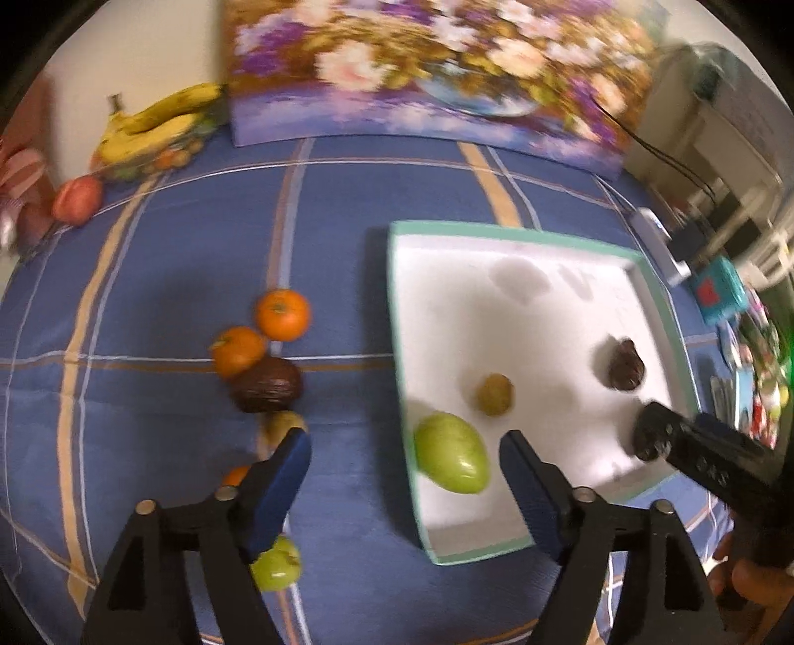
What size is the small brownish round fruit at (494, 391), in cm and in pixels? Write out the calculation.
Actual span ≈ 2.8 cm
Edges: (494, 373), (494, 417)
Span in pixels = 417 − 373 = 44 px
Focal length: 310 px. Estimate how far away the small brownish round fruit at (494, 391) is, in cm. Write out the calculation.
Distance = focal length × actual span ÷ span in pixels = 310 × 2.8 ÷ 44 = 19.7 cm
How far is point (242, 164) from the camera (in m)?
0.269
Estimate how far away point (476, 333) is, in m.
0.219
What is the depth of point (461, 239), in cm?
23.5
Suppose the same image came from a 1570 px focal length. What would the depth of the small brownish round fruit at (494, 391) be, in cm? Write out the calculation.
Distance = focal length × actual span ÷ span in pixels = 1570 × 2.8 ÷ 44 = 99.9 cm
